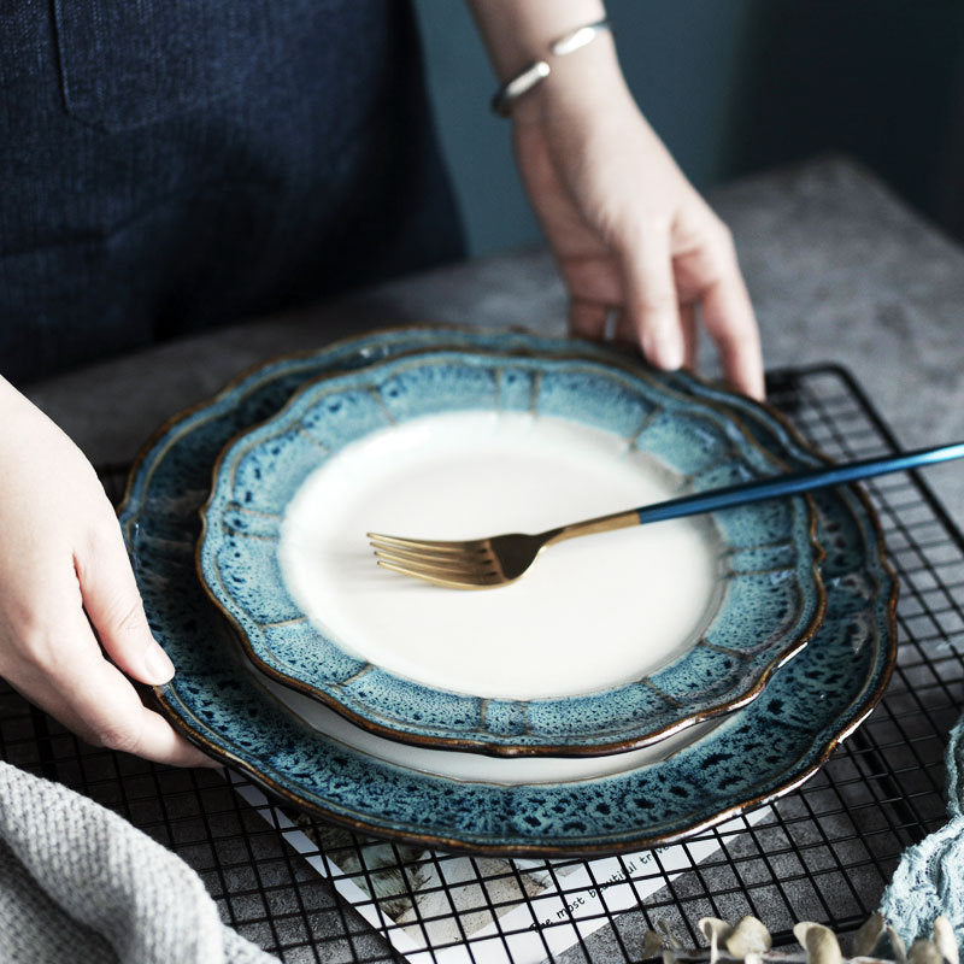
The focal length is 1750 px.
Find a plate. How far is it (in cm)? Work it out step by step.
Position in the image: (494, 811)
Edge pixels: (145, 594), (856, 727)
Size in pixels = sqrt((856 - 145)^2 + (727 - 594)^2) = 723 px
Actual size ≈ 22.3 cm
Depth = focal length * actual size / size in pixels = 1750 * 22.3 / 723 = 54.0 cm
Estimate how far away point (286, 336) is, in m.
0.786
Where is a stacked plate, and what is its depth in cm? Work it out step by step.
Position in the image: (524, 659)
Edge pixels: (127, 539), (892, 653)
Size in pixels = sqrt((892 - 127)^2 + (653 - 539)^2) = 773 px
Actual size ≈ 25.8 cm
Depth = focal length * actual size / size in pixels = 1750 * 25.8 / 773 = 58.4 cm
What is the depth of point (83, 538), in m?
0.524
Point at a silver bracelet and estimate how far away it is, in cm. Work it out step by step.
Position in the image: (544, 66)
Edge pixels: (492, 109), (606, 19)
Size in pixels = sqrt((606 - 492)^2 + (109 - 19)^2) = 145 px
Actual size ≈ 6.1 cm
Depth = focal length * actual size / size in pixels = 1750 * 6.1 / 145 = 73.6 cm
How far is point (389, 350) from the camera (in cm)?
69.2
